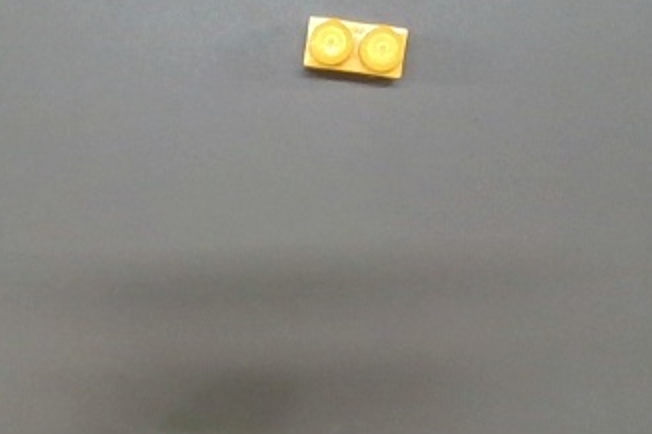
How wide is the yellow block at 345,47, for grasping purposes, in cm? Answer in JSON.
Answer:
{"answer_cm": 3}
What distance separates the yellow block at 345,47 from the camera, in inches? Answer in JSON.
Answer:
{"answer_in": 19}
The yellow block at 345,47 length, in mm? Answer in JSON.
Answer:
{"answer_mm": 59}
